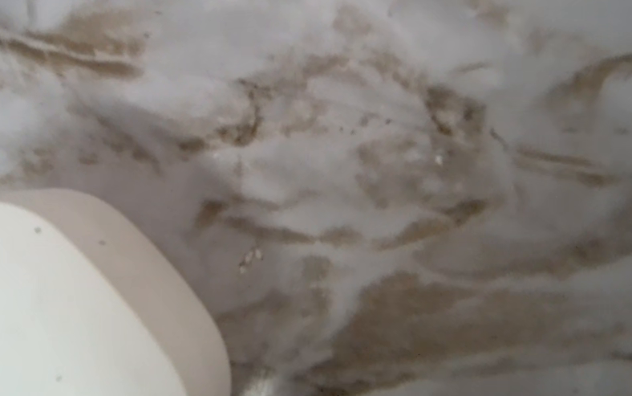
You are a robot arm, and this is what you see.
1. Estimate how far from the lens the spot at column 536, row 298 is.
Around 9.6 centimeters.
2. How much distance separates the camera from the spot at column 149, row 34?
Around 10.3 centimeters.
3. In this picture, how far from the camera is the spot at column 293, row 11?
Around 9.7 centimeters.
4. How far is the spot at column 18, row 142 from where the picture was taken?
Around 11.0 centimeters.
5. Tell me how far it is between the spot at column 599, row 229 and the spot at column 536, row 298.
Around 1.6 centimeters.
